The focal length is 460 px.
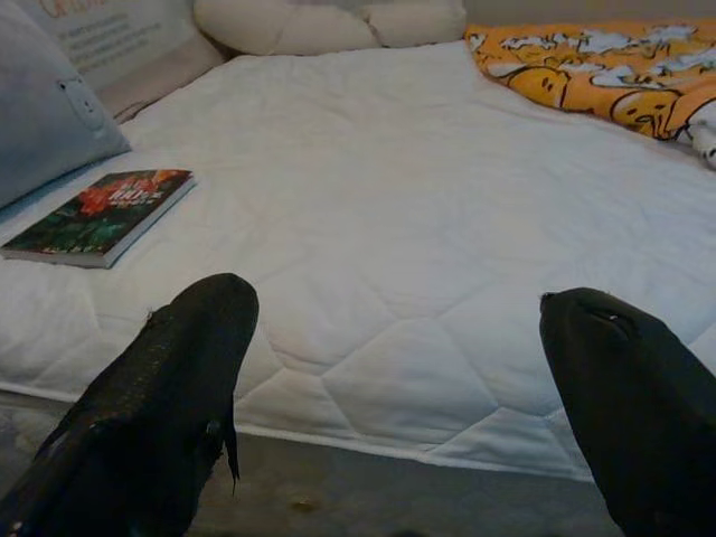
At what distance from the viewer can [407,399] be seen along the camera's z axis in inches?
15.33

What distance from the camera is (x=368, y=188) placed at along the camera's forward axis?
0.603 meters

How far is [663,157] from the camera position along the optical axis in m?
0.606

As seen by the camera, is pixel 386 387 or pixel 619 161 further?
pixel 619 161

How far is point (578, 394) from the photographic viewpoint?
82 millimetres

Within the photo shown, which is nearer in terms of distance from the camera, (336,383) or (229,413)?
(229,413)

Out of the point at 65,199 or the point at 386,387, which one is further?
the point at 65,199

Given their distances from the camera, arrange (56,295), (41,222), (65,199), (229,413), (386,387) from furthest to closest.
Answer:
(65,199)
(41,222)
(56,295)
(386,387)
(229,413)

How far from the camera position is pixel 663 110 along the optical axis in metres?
0.633

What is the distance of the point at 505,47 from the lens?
3.637ft

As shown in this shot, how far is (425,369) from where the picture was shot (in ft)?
1.285

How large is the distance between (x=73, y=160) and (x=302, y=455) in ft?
1.890

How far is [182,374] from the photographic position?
0.218ft

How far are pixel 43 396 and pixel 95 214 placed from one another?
0.752ft

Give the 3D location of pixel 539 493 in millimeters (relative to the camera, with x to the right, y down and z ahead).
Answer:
(163, 199, 410)

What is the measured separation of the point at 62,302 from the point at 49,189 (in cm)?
28.8

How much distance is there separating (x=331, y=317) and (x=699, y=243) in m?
0.372

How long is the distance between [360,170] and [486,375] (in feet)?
1.194

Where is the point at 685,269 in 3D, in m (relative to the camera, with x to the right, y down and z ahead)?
(0.306, -0.003, 0.424)

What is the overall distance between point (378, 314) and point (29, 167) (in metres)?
0.546

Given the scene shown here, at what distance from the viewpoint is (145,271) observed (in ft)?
1.607

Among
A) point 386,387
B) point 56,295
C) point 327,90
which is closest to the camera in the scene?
point 386,387

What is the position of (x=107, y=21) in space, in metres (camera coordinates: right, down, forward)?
(-0.527, -0.529, 0.959)
